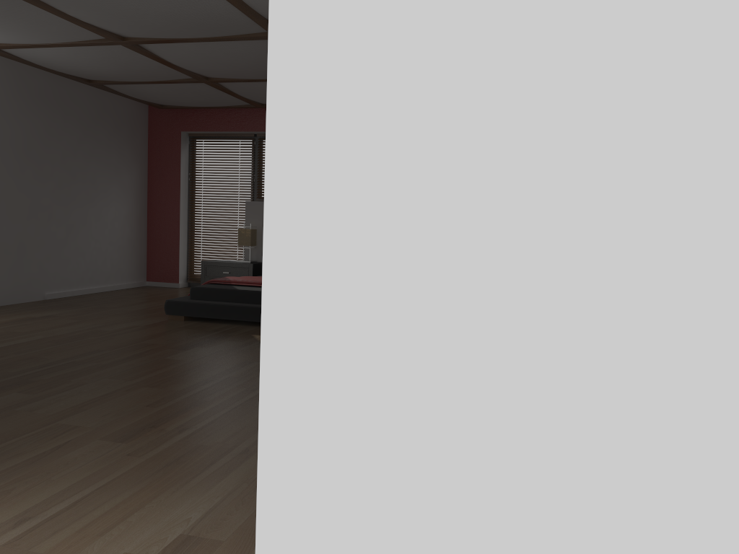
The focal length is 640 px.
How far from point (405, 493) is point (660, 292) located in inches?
27.5

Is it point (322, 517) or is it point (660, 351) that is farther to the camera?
point (322, 517)

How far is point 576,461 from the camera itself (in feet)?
4.42

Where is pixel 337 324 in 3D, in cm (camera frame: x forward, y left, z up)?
(146, 7, -11)

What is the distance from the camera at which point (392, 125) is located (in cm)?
139

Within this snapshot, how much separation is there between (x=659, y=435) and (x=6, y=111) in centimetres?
684

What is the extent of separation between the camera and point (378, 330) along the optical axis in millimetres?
1433

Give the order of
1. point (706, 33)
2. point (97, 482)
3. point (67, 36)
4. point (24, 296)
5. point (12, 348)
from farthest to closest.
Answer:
point (24, 296) > point (67, 36) > point (12, 348) > point (97, 482) > point (706, 33)

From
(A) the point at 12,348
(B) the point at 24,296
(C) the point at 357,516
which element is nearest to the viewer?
(C) the point at 357,516

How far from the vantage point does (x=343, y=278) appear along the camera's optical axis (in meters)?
1.45

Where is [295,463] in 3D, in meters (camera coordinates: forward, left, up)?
(1.50, 0.17, -0.44)

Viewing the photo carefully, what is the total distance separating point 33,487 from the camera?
2192 millimetres

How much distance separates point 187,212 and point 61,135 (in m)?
2.07

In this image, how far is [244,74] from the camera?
6.11 meters

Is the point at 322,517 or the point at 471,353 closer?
the point at 471,353

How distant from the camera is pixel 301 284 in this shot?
1.47 meters

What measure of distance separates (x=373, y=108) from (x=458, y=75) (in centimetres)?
19

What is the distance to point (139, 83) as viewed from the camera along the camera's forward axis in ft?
22.4

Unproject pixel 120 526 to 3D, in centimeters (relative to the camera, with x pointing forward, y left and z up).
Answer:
(194, 75, -76)

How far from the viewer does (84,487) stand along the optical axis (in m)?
2.21

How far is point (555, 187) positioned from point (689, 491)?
67 centimetres

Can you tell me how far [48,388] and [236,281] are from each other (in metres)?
2.90

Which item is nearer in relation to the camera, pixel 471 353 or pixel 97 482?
pixel 471 353
